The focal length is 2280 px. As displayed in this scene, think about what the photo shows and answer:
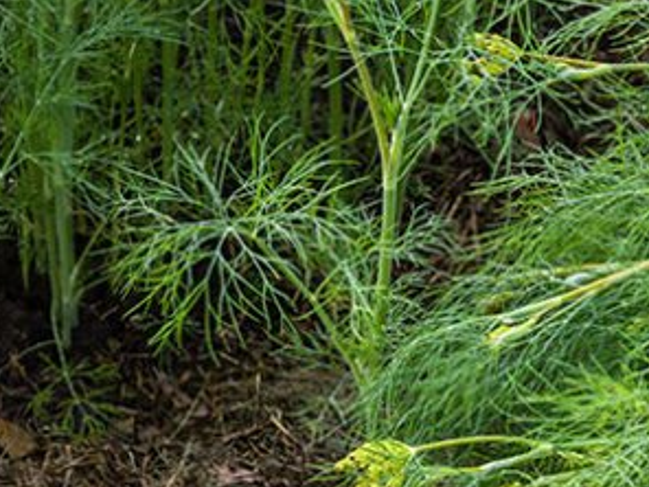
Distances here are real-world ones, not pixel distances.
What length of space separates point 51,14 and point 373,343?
707 millimetres

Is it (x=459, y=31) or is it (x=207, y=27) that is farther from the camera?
(x=207, y=27)

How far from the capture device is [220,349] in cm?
326

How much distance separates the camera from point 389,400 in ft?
8.15

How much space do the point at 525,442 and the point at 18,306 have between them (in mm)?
1160

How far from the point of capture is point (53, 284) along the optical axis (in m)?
3.17

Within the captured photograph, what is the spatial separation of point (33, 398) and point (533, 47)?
0.83 meters

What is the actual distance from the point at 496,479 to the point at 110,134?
0.88 metres

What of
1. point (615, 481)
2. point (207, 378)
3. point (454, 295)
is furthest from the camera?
point (207, 378)

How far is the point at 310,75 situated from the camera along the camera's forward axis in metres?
3.23

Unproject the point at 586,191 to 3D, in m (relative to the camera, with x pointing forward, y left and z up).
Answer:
(2.51, -0.29, 0.06)

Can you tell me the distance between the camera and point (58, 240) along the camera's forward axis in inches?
122

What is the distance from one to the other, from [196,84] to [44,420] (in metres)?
0.53

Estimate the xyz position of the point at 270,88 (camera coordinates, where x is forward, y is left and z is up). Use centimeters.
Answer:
(356, 8, 24)

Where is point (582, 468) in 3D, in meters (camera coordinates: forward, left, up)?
(2.25, -0.25, -0.22)

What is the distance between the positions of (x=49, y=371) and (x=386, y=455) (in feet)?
3.50

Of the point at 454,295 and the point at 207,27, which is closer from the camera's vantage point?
the point at 454,295

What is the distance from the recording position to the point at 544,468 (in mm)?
2472

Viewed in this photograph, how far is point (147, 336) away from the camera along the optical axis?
128 inches

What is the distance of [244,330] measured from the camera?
3338 mm

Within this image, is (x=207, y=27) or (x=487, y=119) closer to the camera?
(x=487, y=119)

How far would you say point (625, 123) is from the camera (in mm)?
2714

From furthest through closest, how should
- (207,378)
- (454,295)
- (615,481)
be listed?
(207,378), (454,295), (615,481)
